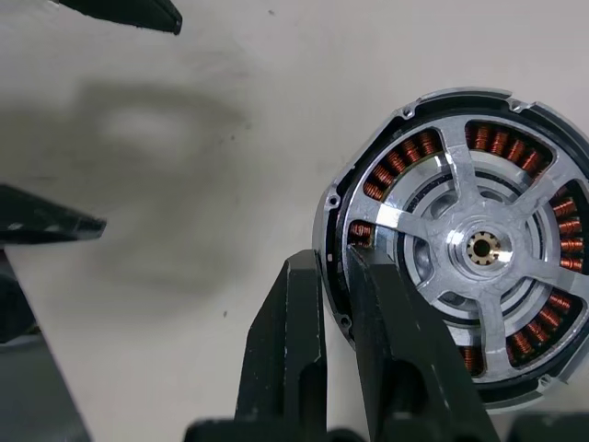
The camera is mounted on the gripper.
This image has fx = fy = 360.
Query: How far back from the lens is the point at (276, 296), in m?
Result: 0.077 m.
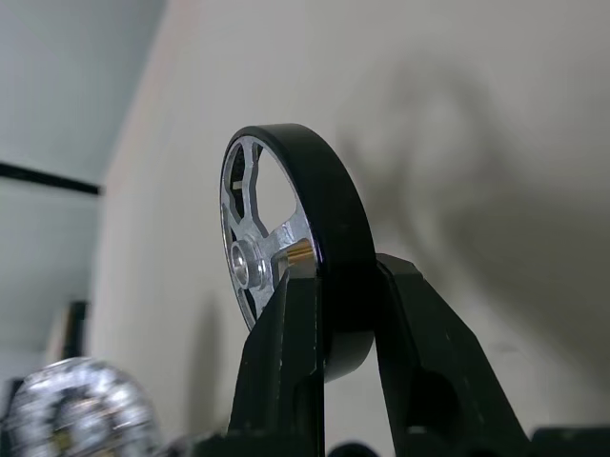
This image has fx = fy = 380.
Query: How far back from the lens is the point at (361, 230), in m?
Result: 0.084 m.
